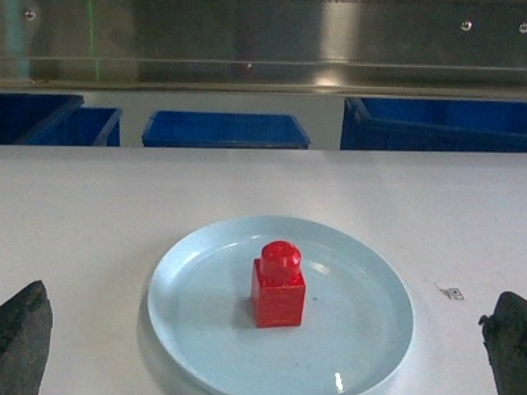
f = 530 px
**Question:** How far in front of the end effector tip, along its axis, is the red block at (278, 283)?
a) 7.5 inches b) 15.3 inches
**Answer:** a

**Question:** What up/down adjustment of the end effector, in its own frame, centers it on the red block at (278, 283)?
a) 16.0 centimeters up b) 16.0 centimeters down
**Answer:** b

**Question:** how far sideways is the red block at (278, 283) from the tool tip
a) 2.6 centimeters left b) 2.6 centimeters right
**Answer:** b

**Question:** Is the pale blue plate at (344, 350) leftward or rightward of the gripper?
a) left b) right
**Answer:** b

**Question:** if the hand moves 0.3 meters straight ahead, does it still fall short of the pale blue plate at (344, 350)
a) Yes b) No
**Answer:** b

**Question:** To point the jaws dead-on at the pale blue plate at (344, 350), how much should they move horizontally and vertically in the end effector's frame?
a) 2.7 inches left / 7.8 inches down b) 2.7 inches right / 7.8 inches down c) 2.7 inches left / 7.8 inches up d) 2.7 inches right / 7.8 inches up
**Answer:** b

